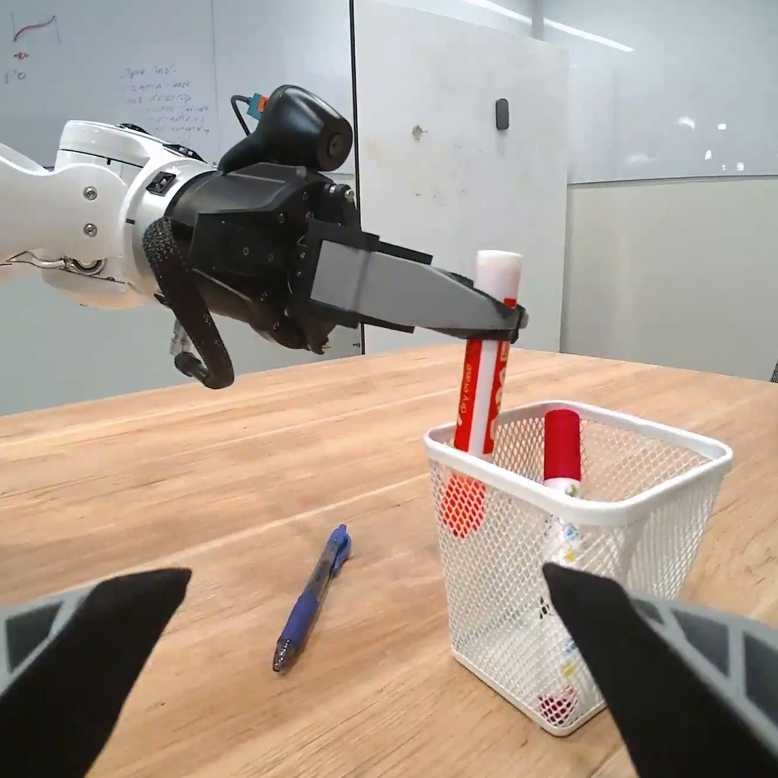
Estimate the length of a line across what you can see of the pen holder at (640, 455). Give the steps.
True size ~ 13.6 cm
Edge pixels: (487, 684), (594, 407)
Size in pixels = sqrt((594 - 487)**2 + (684 - 407)**2) = 297 px
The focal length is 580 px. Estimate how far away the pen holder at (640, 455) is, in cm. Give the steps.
Depth = focal length * true size / size in pixels = 580 * 13.6 / 297 = 26.6 cm
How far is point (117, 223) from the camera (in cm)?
29.2
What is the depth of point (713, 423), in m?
0.607
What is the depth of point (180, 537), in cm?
39.4
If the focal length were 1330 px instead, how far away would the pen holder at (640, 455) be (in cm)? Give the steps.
Depth = focal length * true size / size in pixels = 1330 * 13.6 / 297 = 60.9 cm
